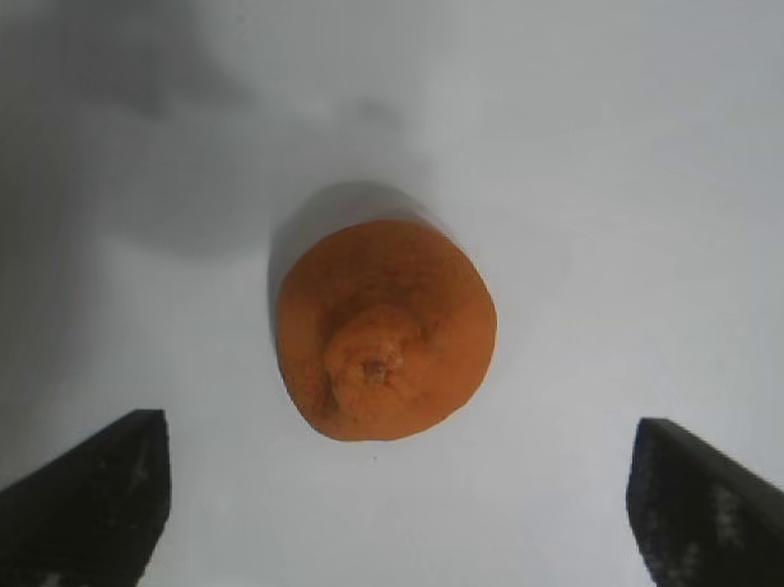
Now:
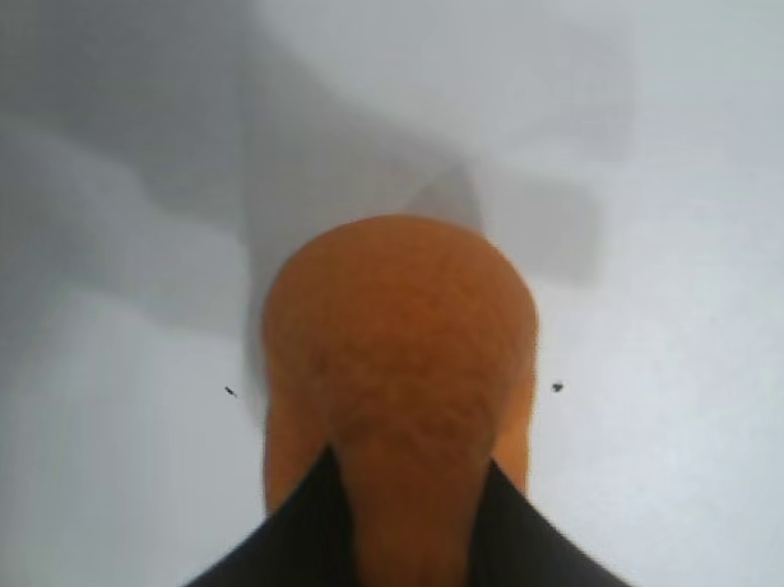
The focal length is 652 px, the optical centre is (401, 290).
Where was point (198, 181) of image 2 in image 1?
[290, 197]
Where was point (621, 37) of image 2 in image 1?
[515, 120]
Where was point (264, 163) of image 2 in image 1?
[328, 187]
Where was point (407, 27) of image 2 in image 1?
[406, 115]
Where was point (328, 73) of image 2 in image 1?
[364, 139]
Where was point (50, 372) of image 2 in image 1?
[194, 312]
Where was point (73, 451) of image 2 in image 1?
[202, 363]
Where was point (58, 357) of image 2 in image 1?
[199, 302]
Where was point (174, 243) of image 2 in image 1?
[274, 232]
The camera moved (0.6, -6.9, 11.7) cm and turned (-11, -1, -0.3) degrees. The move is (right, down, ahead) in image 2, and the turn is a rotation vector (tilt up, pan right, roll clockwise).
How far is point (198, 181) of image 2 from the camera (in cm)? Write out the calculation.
Same point in image 1: (290, 197)
Lens distortion: small
Without the rotation = (290, 197) rotated by (11, 1, 0.3) degrees = (298, 64)
Shift in y = 64 - 181 = -117 px
Pixels from centre = 64 - 290 = -226 px
Depth = (focal length × move down - pixels from centre × move ahead) / shift = (652 × (-6.9) - (-226) × 11.7) / (-117) = (-4498.8 - (-2644.2)) / (-117) = -1854.6 / (-117) = 15.9 cm
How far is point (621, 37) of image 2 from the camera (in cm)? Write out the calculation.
Same point in image 1: (515, 120)
Lens distortion: small
Without the rotation = (515, 120) rotated by (11, 1, 0.3) degrees = (537, -23)
Shift in x = 537 - 621 = -84 px
Pixels from centre = 537 - 401 = 136 px
Depth = (focal length × move right - pixels from centre × move ahead) / shift = (652 × 0.6 - 136 × 11.7) / (-84) = (391.2 - 1591.2) / (-84) = -1200 / (-84) = 14.3 cm
